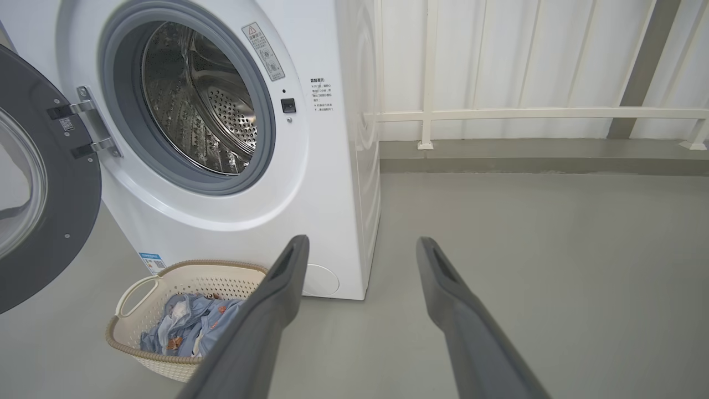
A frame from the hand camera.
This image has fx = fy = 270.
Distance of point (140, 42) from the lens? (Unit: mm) 458 mm
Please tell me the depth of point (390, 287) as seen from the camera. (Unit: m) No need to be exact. 0.69 m
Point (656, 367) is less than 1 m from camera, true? yes
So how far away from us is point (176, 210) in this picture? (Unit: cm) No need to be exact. 60 cm
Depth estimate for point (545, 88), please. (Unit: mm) 1152 mm
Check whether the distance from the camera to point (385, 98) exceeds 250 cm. no
